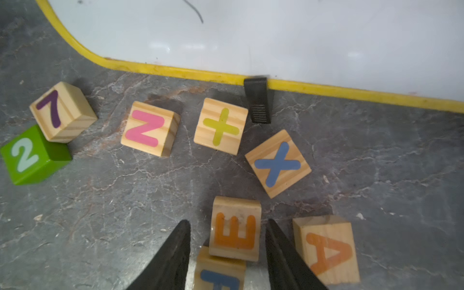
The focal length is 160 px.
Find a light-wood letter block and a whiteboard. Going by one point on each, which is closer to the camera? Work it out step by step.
Light-wood letter block: at (235, 219), depth ≈ 9.9 cm
Whiteboard: at (379, 45), depth ≈ 7.4 cm
Depths: 7.4 < 9.9
Answer: whiteboard
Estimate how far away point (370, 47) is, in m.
0.075
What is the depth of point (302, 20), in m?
0.072
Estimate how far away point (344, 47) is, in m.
0.077
